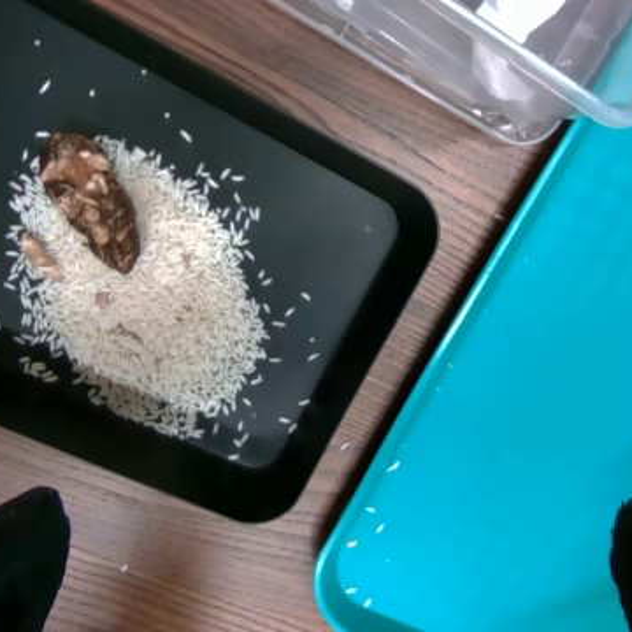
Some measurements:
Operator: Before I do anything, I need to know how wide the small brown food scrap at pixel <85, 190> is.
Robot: Roughly 3 cm.
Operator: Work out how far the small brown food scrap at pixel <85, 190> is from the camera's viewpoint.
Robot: Roughly 26 cm.
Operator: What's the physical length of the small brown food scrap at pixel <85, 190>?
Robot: Roughly 7 cm.
